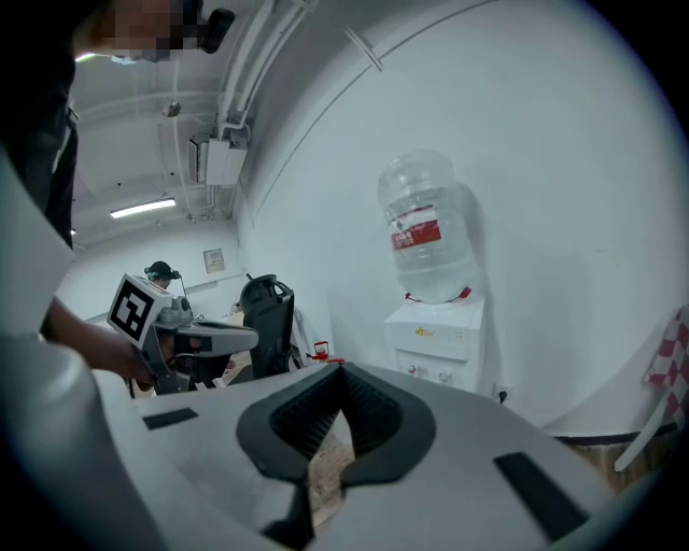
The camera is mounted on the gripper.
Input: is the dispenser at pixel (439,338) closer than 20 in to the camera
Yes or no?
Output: Yes.
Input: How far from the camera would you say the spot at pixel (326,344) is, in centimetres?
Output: 113.2 cm.
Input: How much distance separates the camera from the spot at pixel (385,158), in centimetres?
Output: 65.3 cm.
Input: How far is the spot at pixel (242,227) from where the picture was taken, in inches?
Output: 118.1 in.
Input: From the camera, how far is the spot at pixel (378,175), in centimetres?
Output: 70.8 cm.
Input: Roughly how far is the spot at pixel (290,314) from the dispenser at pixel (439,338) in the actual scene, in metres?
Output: 0.832 m.
